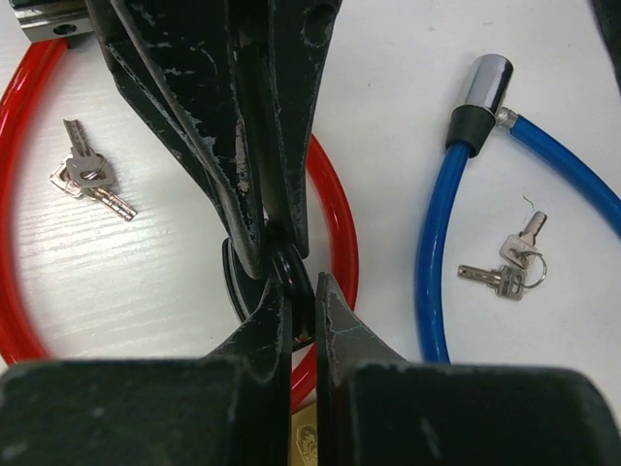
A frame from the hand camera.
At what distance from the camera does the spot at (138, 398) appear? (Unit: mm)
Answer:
32 mm
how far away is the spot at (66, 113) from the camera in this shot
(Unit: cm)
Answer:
20.3 cm
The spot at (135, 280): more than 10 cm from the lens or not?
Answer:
yes
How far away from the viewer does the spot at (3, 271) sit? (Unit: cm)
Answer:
18.0 cm
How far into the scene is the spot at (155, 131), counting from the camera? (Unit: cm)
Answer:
13.4 cm
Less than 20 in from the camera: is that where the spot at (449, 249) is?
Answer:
yes
